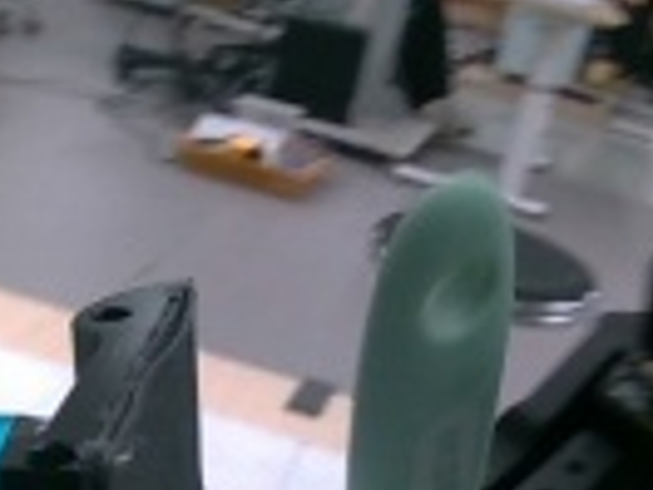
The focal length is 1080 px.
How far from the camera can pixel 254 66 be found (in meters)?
3.739

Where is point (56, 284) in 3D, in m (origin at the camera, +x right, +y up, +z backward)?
(-0.549, -0.083, -2.198)

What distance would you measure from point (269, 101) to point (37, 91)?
0.750 meters

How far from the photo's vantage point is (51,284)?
219.5cm

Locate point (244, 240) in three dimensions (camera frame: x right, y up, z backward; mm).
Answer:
(-199, 9, -2653)

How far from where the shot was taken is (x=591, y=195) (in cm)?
387.2

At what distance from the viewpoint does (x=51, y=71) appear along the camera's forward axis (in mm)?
3773

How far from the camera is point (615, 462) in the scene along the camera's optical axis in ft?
0.663

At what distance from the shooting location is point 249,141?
3.139 metres

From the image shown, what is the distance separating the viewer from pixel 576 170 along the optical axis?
165.40 inches

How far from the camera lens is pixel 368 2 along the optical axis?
375.8 cm

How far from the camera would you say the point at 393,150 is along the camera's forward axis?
11.754 ft

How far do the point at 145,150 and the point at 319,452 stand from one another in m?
2.691

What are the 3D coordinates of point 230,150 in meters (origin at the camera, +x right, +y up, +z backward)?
(-0.270, 0.260, -3.048)
